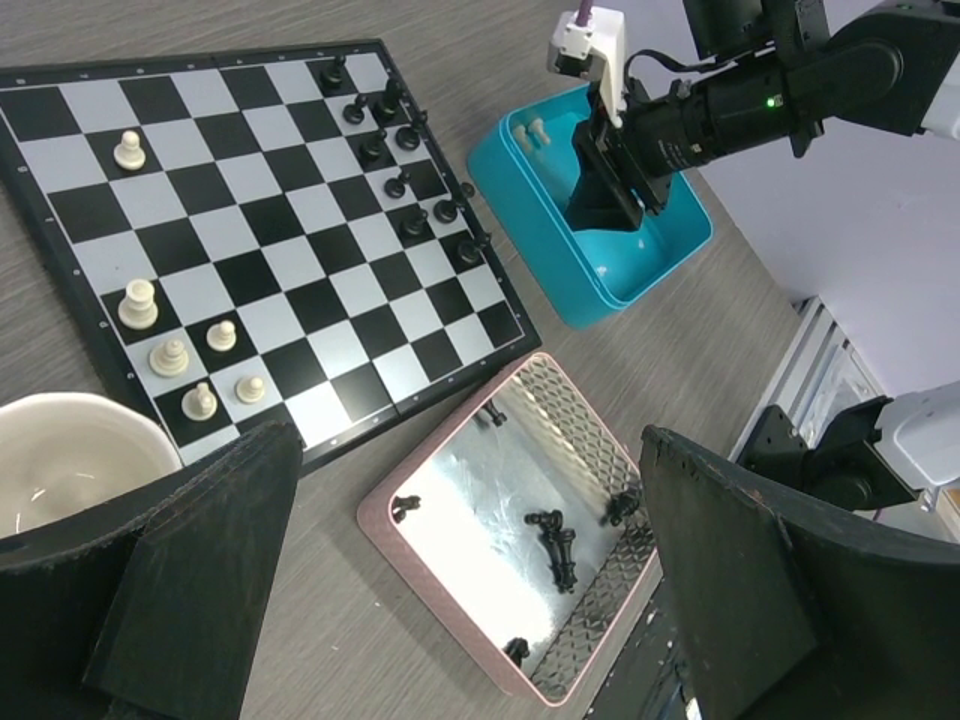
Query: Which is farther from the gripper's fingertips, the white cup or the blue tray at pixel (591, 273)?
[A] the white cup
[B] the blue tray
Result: [B]
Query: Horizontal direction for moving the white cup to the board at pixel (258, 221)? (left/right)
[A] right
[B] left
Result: [A]
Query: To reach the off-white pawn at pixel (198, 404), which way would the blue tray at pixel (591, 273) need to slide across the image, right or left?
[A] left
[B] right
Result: [A]
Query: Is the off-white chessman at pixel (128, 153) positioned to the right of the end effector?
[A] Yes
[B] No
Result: [B]
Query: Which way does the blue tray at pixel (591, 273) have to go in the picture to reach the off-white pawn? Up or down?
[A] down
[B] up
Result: [A]
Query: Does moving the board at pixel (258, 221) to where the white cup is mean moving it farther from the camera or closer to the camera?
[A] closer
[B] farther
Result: [A]
